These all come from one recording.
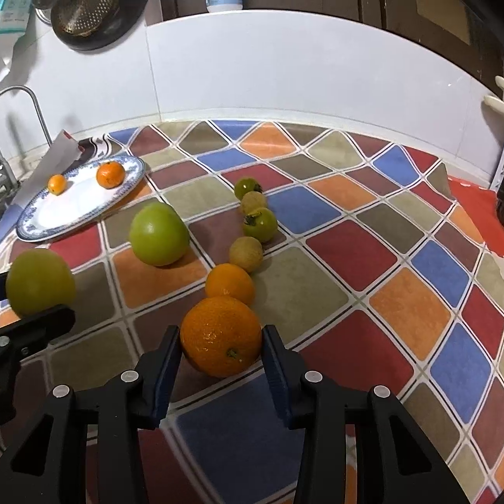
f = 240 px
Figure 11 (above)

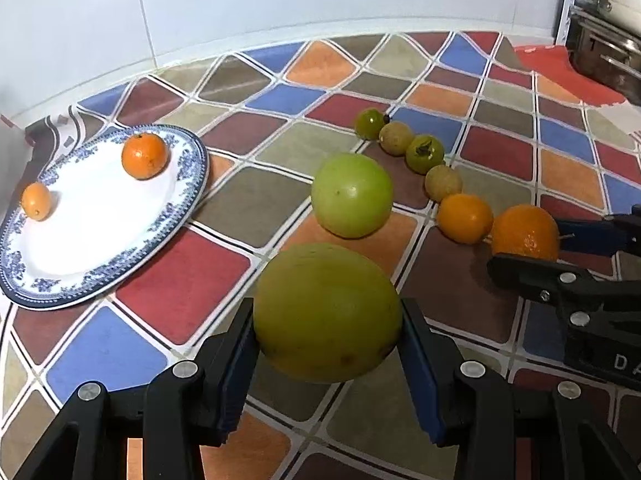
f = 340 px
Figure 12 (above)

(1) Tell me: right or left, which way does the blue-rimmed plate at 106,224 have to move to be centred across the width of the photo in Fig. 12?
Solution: right
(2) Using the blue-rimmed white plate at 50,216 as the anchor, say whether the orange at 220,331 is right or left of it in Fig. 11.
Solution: right
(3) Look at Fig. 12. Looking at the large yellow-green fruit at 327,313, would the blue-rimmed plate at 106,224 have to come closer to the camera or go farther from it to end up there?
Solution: closer
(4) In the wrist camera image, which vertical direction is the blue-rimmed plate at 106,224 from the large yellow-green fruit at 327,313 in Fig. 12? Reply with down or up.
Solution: up
